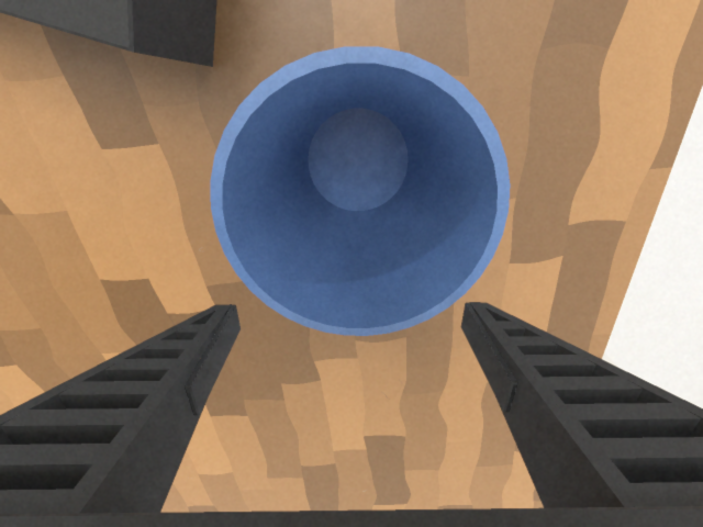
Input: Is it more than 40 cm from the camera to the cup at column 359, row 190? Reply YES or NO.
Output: NO
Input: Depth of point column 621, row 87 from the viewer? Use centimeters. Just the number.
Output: 14.4
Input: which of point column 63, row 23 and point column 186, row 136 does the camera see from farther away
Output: point column 186, row 136
